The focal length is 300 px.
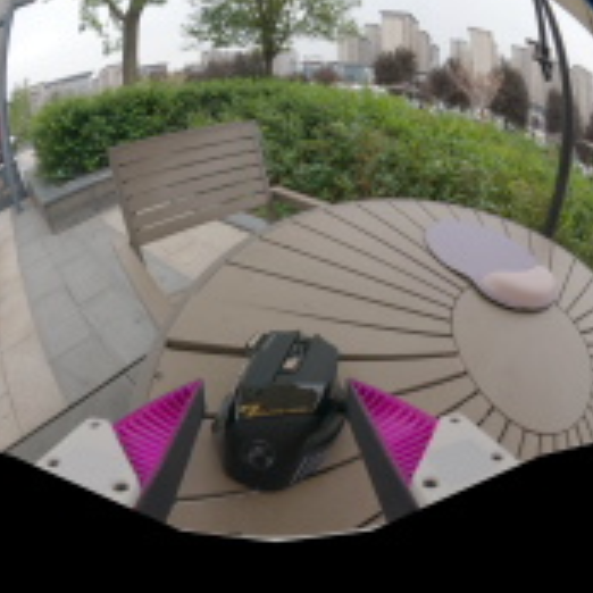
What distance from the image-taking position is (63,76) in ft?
8.30

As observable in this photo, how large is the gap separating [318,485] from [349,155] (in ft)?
6.77

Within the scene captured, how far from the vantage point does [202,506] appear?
146mm

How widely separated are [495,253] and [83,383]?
4.743 feet

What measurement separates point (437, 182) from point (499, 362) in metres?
1.67

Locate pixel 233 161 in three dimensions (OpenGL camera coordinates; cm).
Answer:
(-19.2, 41.4, -84.1)

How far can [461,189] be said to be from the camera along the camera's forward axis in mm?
1451

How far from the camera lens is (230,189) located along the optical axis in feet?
2.81

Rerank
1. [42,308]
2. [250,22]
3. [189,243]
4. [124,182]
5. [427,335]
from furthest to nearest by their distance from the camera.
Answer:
[250,22], [189,243], [42,308], [124,182], [427,335]

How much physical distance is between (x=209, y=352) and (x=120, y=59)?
213.40 inches

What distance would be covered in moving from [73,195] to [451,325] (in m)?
2.90

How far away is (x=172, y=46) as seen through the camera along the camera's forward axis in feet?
11.90

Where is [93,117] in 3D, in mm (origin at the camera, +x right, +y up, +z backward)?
(-1955, 1704, -1981)

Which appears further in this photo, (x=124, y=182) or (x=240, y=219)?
(x=240, y=219)

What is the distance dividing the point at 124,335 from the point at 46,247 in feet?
5.05

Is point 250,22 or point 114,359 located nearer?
point 114,359

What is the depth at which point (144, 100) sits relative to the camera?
2.37 metres

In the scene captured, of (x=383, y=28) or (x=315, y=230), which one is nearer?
(x=315, y=230)

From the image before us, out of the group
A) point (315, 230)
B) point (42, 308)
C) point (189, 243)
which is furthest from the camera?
point (189, 243)

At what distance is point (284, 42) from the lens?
15.134 ft

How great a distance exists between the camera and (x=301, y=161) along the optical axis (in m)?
2.17

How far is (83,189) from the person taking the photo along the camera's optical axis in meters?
2.05

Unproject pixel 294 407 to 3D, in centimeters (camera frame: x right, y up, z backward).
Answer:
(0.0, -6.0, -15.3)
